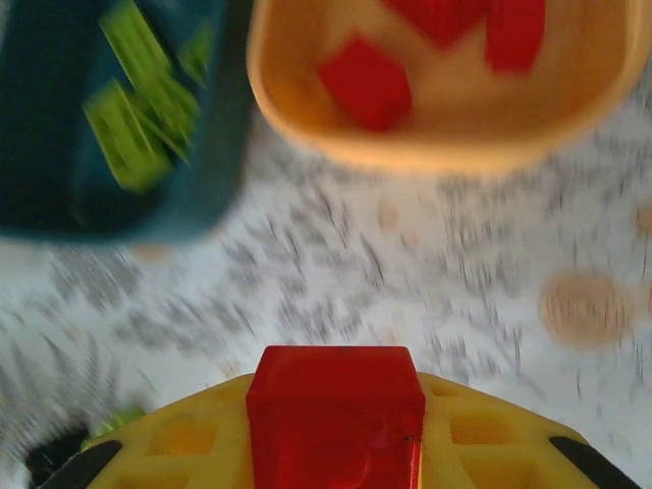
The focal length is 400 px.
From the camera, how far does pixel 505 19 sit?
189 mm

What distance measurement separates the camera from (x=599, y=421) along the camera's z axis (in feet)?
0.596

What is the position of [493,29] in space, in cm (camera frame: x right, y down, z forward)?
(8.2, -10.7, 19.6)

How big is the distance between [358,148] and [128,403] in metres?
0.220

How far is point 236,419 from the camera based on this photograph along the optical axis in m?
0.070

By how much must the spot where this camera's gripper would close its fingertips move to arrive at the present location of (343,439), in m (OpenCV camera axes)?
(0.001, -0.003, -0.028)

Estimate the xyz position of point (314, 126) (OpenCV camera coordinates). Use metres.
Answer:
(-0.008, -0.067, 0.227)

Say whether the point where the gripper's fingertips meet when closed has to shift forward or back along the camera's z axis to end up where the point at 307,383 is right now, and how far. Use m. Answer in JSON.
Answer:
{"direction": "back", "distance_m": 0.025}

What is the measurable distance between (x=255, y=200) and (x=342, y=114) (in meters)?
0.075

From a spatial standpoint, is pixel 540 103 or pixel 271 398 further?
pixel 540 103

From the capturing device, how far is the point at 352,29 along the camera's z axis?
9.66 inches

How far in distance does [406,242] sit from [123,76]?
24.5 cm

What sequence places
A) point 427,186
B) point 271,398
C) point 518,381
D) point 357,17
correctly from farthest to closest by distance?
point 357,17 > point 427,186 > point 518,381 > point 271,398

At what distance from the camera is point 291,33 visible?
8.40 inches

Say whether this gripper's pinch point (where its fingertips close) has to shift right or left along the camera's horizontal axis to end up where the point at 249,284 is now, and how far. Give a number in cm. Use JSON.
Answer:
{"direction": "left", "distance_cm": 5.0}

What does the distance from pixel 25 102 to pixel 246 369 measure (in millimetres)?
228

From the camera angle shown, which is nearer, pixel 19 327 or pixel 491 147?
pixel 491 147

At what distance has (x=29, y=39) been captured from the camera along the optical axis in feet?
0.856

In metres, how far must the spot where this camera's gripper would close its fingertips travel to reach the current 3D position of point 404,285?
0.131

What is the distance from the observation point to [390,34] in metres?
0.238

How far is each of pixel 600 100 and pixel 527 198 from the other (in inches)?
2.76

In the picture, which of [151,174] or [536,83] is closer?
[536,83]

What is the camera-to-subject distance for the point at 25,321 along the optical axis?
29.2 centimetres

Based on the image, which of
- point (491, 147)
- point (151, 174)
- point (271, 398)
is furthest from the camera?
point (151, 174)

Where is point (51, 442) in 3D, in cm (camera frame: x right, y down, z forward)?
(-17.1, 12.2, 24.2)

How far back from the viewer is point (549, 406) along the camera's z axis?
0.188 m

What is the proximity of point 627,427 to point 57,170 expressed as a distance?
37.0cm
